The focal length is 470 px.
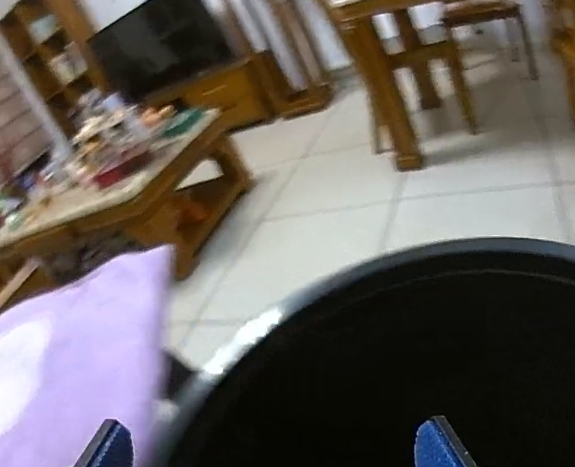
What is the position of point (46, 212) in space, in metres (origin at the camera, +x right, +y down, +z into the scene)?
(-1.149, -0.136, 2.074)

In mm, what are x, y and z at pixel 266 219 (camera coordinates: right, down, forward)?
(-88, -62, 2053)

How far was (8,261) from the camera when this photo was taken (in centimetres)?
230.5

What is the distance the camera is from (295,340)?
0.252 metres

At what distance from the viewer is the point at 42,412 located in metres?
0.272

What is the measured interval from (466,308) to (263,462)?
0.140 meters

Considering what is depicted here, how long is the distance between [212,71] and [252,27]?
42.9cm

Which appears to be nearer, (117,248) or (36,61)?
(117,248)

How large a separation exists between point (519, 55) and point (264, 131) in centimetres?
178.6

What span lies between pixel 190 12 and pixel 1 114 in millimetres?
1936

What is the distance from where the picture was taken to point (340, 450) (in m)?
0.264

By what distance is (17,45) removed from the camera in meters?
3.651

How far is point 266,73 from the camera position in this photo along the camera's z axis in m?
3.156

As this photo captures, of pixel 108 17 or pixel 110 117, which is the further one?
pixel 108 17

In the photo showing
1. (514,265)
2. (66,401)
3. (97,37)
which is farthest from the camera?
(97,37)

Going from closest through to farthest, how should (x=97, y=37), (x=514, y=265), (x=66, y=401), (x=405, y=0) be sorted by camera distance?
(x=514, y=265), (x=66, y=401), (x=405, y=0), (x=97, y=37)

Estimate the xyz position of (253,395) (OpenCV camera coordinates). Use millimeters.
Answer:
(-18, 86, 242)

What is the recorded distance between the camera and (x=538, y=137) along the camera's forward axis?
1774 millimetres

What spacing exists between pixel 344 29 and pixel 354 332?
1.654m

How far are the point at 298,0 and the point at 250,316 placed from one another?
247.4 cm

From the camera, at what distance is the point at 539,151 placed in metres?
1.678

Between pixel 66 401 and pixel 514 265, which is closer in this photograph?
pixel 514 265

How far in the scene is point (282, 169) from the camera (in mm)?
2434
